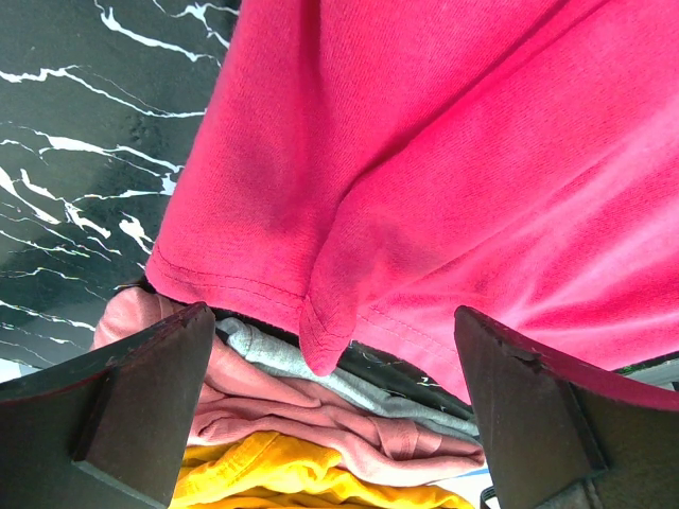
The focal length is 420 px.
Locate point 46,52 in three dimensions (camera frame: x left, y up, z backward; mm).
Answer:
(74, 51, -102)

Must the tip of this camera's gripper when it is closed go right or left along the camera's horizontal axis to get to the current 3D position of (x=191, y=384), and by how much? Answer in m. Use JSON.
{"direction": "left", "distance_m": 0.043}

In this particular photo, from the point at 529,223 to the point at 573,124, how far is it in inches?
1.50

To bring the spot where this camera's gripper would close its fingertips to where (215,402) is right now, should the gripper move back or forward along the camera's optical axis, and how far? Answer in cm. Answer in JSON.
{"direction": "forward", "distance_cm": 4.9}

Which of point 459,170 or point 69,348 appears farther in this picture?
point 69,348

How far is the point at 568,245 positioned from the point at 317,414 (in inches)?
5.98

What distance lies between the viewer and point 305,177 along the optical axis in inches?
4.44

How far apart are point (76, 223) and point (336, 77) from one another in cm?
12.4

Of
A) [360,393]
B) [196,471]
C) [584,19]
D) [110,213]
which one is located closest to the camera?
[584,19]

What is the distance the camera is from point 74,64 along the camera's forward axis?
104mm

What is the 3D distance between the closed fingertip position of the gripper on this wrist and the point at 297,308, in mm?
17

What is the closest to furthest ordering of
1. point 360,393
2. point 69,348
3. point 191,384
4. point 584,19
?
1. point 584,19
2. point 191,384
3. point 360,393
4. point 69,348

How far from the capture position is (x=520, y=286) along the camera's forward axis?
0.455 feet

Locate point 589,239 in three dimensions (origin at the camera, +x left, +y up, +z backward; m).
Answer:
(-0.071, 0.006, -0.118)

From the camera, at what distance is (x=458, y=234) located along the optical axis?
10.7 cm

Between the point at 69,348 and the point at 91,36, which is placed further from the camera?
the point at 69,348

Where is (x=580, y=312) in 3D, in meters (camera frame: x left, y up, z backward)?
(-0.084, -0.019, -0.144)

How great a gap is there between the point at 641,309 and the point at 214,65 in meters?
0.15

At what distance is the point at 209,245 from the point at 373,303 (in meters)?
0.06

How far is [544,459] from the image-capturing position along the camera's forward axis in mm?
85

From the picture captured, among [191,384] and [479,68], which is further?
[191,384]

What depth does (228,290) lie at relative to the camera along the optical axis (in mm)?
149

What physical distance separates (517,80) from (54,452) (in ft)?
0.34

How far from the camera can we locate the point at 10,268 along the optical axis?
193 mm

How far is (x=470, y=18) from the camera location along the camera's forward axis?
0.08 meters

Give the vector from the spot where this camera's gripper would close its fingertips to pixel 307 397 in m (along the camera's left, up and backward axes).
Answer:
(0.016, -0.053, -0.067)

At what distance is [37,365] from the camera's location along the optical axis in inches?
11.95
